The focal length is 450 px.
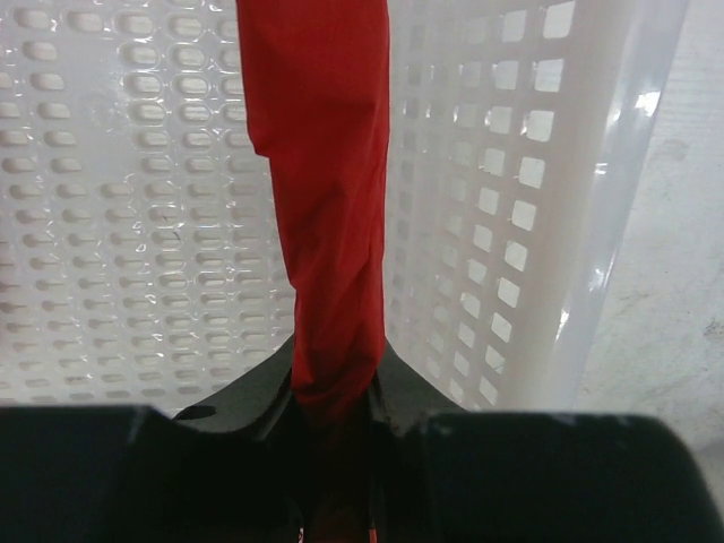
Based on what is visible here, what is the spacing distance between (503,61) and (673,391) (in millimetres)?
258

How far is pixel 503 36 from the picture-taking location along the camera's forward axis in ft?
0.380

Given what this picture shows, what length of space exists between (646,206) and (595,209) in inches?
1.09

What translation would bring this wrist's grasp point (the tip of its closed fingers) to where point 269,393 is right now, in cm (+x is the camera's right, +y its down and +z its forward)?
(-1.2, 0.5, -6.5)

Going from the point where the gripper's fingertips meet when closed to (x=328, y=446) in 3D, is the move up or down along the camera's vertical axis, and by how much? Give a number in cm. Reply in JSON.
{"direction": "down", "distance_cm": 1.7}

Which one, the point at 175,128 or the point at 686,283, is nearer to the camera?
the point at 175,128

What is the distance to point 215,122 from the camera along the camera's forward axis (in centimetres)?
17.0

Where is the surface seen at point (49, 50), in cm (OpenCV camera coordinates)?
(-10.7, -7.8, 15.2)

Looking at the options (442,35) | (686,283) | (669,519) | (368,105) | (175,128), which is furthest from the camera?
(686,283)

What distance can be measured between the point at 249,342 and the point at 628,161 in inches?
7.82

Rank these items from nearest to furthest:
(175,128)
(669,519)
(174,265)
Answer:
(669,519)
(175,128)
(174,265)

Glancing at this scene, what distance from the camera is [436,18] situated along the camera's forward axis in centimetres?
14.5

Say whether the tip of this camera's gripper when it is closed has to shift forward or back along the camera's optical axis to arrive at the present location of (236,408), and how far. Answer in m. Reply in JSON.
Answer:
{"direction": "back", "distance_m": 0.074}

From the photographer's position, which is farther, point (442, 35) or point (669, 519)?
point (442, 35)

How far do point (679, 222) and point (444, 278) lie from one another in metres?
0.145

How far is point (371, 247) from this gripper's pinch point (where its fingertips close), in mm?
74

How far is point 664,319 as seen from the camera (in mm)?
250

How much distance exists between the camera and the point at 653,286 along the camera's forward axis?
9.42 inches

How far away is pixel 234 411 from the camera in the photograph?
7.3cm

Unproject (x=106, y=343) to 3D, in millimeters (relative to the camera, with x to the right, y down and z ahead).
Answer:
(-115, 30, 200)

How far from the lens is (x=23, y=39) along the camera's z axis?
0.490 feet

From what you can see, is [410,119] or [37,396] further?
[37,396]

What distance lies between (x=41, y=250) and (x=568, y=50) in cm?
19.7

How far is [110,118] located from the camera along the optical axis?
0.163 meters

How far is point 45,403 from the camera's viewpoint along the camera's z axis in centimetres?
20.7

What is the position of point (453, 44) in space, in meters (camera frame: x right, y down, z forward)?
(0.029, -0.073, 0.138)
